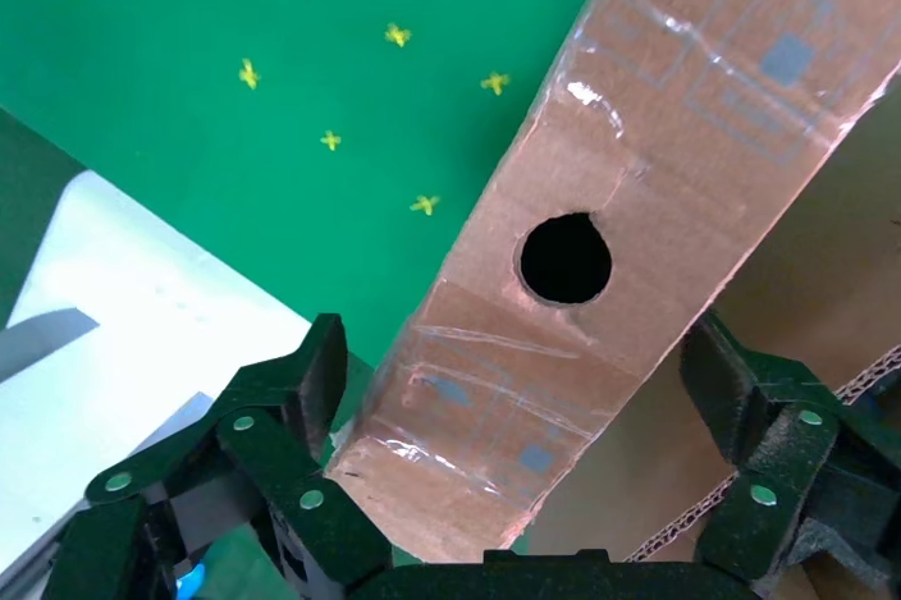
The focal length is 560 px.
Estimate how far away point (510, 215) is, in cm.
10.9
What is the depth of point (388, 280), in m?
0.401
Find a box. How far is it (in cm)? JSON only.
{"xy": [714, 81], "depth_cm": 9.8}
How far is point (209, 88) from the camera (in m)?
0.359
